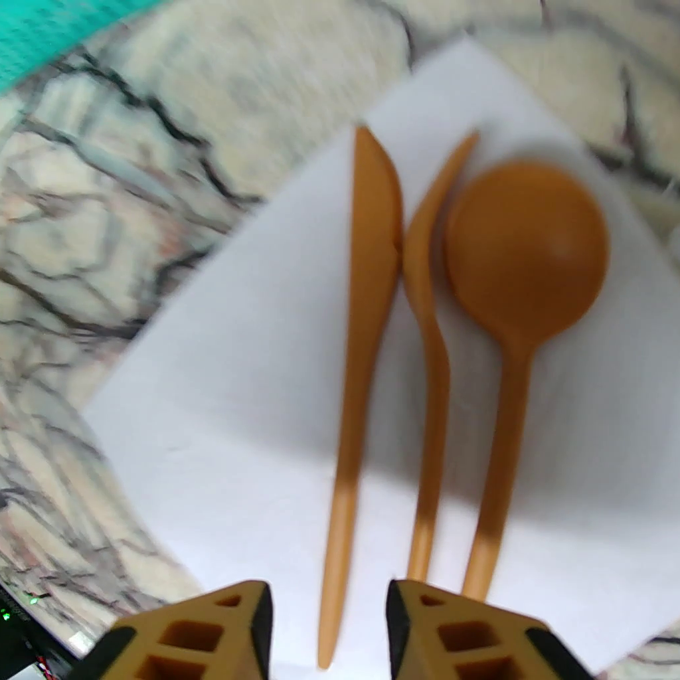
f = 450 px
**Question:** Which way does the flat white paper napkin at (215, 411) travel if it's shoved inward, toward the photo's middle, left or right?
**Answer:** Right

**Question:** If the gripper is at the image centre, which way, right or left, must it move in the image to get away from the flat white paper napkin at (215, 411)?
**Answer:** Right

